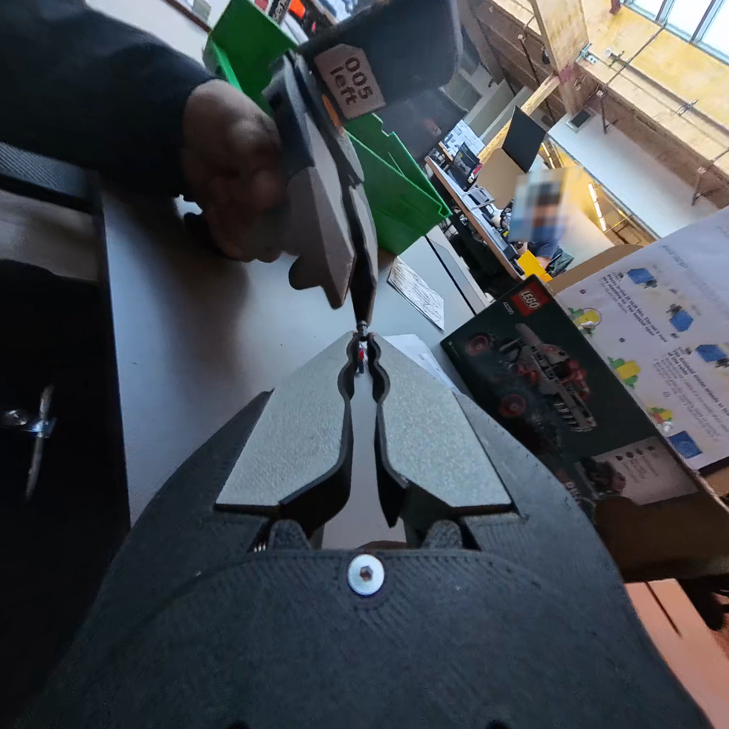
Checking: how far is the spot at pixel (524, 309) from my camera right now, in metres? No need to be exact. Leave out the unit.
0.36
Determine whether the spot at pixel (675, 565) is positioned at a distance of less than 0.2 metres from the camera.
Nope
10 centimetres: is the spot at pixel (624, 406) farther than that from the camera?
Yep
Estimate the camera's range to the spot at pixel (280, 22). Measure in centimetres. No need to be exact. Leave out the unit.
53
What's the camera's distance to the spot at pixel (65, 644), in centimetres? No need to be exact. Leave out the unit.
15
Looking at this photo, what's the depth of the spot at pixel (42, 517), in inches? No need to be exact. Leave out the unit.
7
